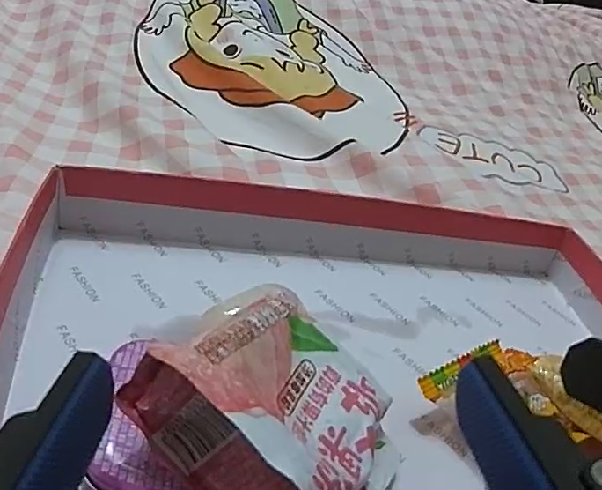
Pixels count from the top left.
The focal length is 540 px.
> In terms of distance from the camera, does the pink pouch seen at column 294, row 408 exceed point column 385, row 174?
No
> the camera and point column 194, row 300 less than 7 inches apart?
No
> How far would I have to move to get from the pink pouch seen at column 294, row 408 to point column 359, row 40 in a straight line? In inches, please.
21.4
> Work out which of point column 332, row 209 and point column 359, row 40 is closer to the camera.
point column 332, row 209
